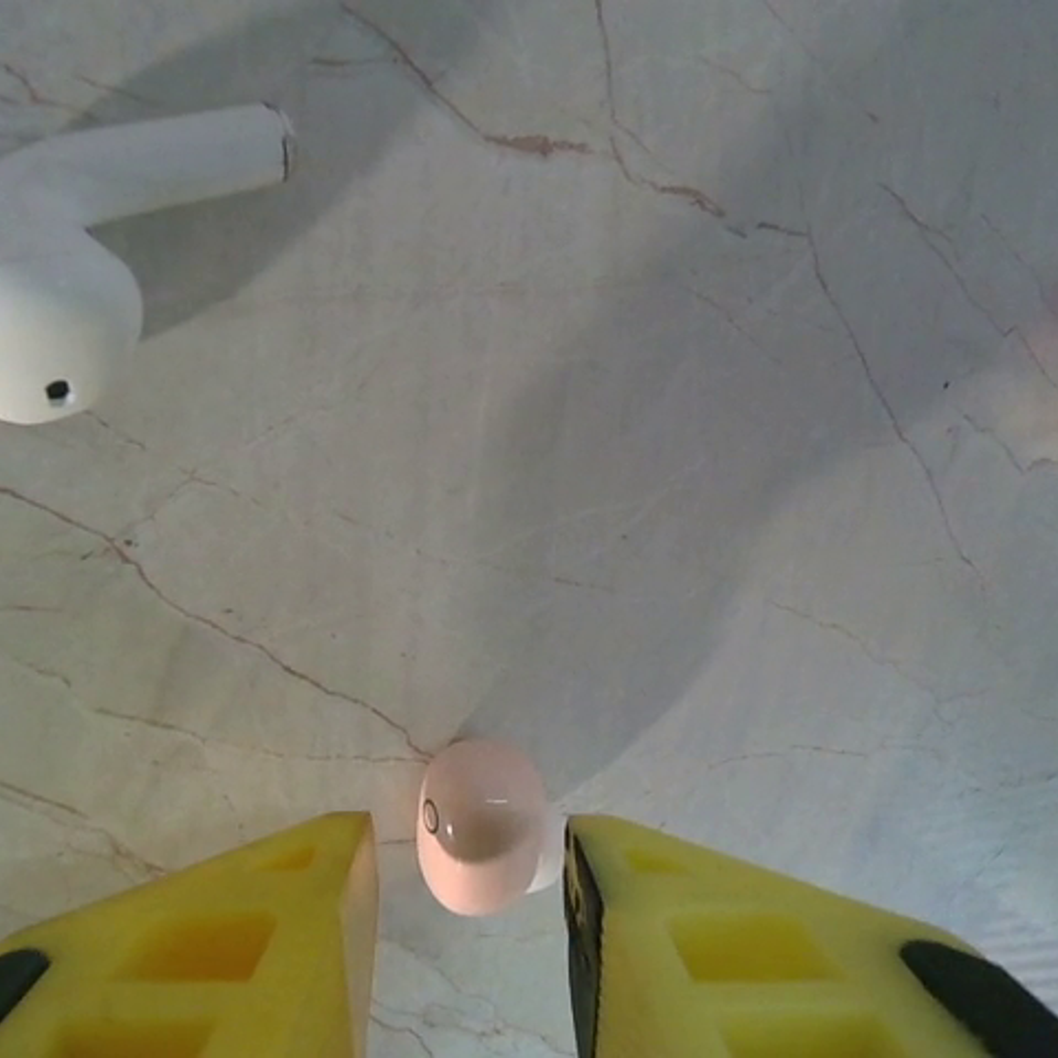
Between the white earbud at (x=49, y=287) and the small pinkish earbud at (x=483, y=829), the greater distance from the camera belongs to the small pinkish earbud.
The distance separating the small pinkish earbud at (x=483, y=829) and the white earbud at (x=49, y=287) is roughly 7cm.
